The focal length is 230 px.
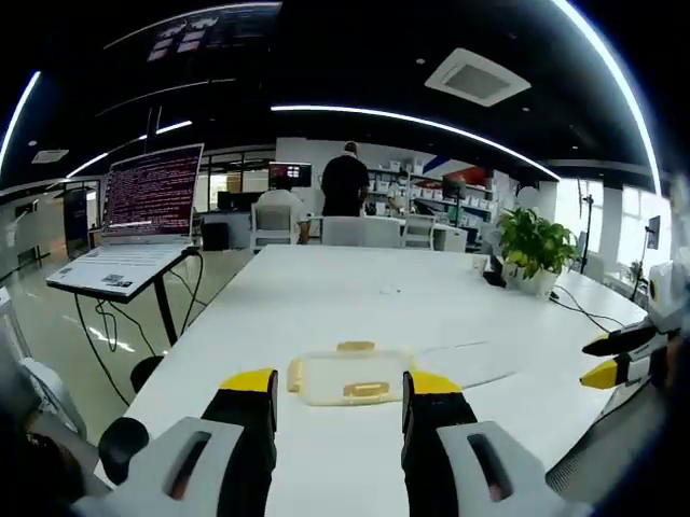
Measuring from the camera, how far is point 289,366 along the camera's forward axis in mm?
328

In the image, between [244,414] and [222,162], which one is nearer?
[244,414]

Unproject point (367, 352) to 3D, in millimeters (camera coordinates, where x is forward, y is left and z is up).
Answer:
(375, -43, -149)

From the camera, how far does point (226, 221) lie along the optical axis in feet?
13.323

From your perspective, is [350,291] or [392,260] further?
[392,260]

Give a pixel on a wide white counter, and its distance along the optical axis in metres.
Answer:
(356, 303), 0.563 metres

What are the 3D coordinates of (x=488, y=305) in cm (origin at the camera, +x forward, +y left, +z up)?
(56.9, -43.5, -11.5)

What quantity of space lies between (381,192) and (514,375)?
5.525 metres

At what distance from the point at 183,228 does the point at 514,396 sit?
723 millimetres

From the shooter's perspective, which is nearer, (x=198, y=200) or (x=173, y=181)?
(x=173, y=181)

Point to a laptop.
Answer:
(138,222)

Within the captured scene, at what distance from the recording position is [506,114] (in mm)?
2557

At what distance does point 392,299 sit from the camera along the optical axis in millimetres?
592

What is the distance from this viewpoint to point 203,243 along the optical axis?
12.782ft

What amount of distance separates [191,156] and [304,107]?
413.6 centimetres

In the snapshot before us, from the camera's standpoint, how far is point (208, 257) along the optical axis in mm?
3557

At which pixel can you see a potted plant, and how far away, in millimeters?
(536, 246), 604 millimeters

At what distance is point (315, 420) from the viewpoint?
0.768ft

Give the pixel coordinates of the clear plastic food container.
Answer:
(347, 378)

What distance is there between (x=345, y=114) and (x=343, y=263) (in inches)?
180.76

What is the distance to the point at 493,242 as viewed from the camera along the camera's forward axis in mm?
1394
